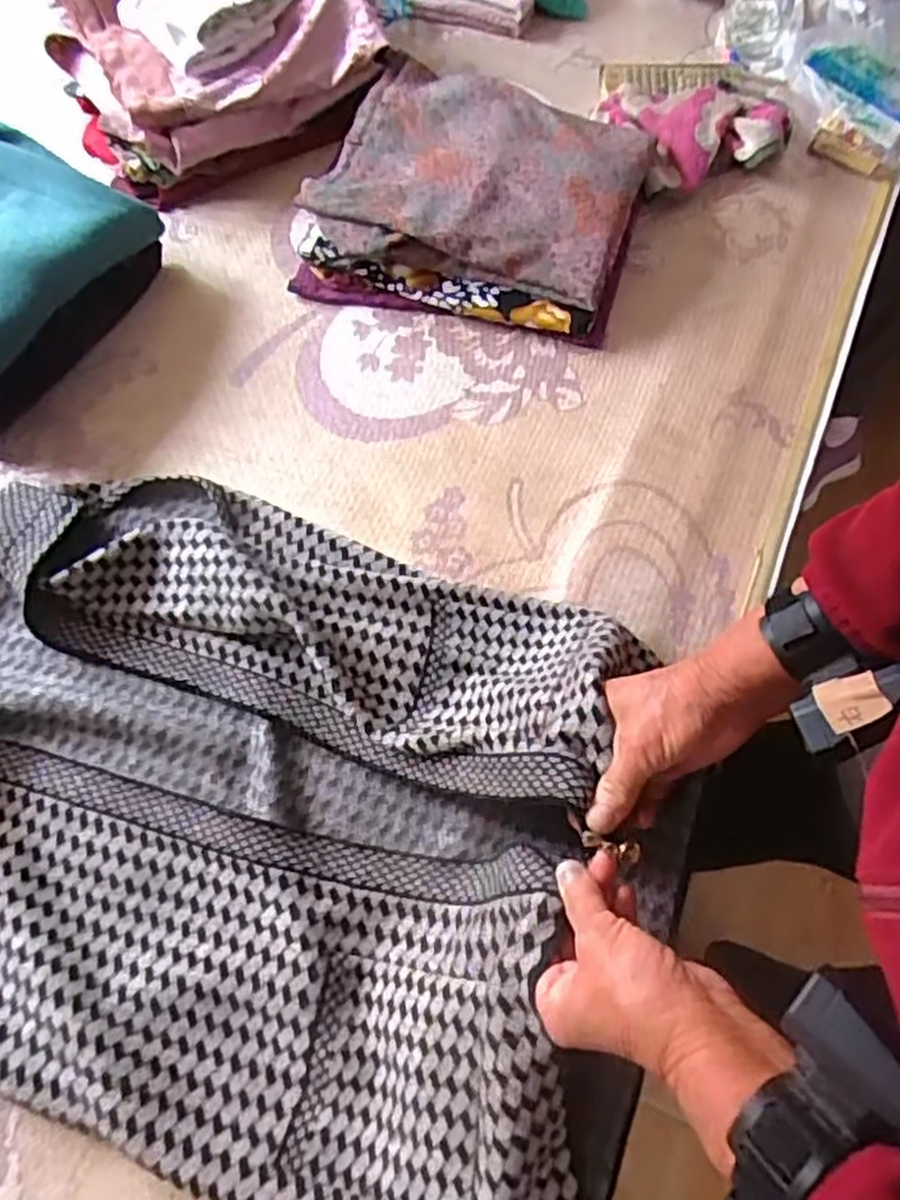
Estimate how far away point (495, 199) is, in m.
0.81
